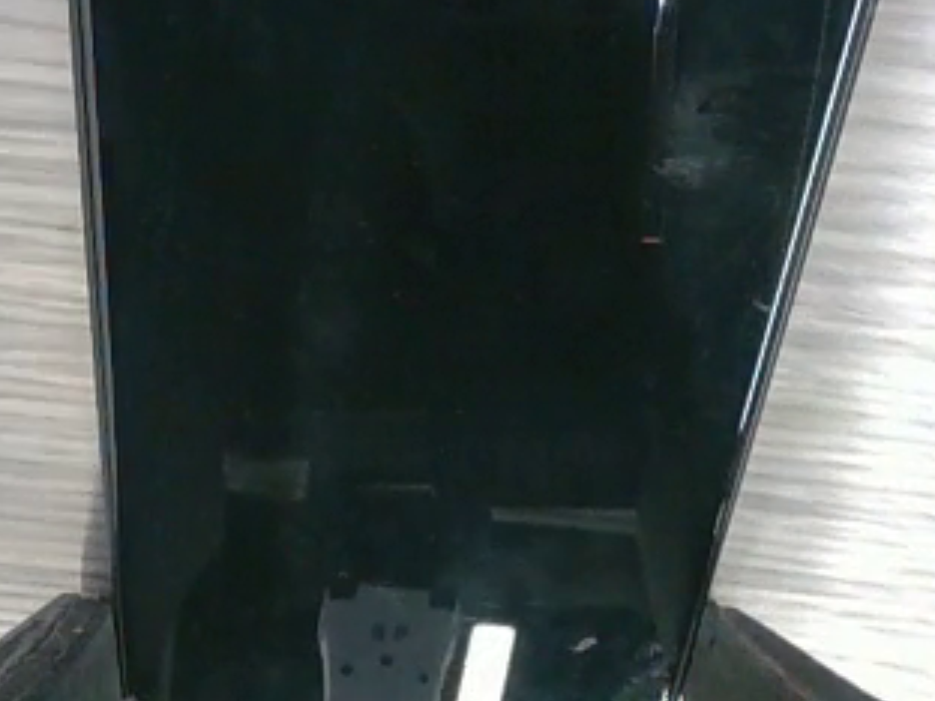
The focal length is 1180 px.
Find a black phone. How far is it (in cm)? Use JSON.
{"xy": [466, 70], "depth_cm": 10.7}
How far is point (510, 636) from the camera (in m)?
0.142
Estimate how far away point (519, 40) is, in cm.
10.6
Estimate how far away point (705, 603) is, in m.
0.143
